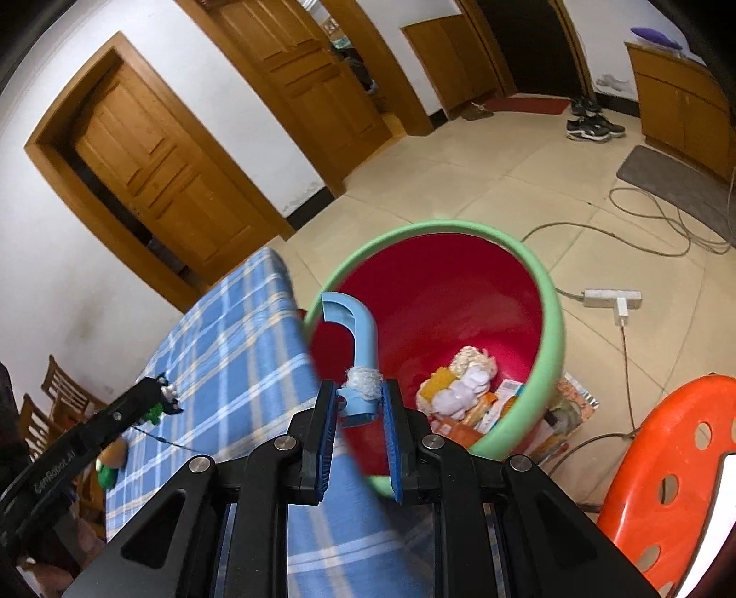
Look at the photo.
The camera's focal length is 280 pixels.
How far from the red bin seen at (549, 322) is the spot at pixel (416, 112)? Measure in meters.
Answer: 2.25 m
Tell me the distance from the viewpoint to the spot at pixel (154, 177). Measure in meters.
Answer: 1.44 m
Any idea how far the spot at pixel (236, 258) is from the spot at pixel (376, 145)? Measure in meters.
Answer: 1.49 m
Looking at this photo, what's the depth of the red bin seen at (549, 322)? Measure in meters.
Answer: 0.14 m
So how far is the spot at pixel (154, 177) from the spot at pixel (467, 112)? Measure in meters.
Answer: 2.38 m
